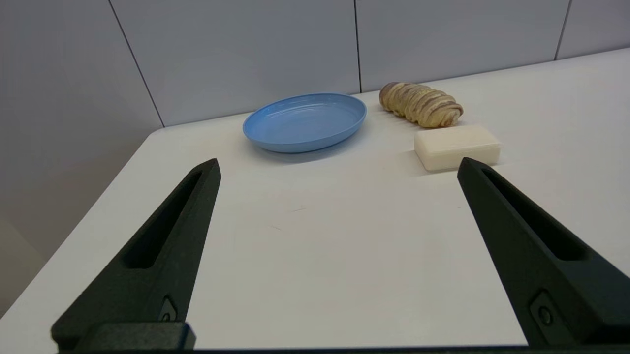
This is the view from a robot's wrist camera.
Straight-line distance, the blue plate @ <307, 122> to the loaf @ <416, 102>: eighteen centimetres.
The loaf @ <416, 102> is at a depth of forty-seven centimetres.
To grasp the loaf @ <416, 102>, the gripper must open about six centimetres.
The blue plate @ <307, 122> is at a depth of fifty-five centimetres.
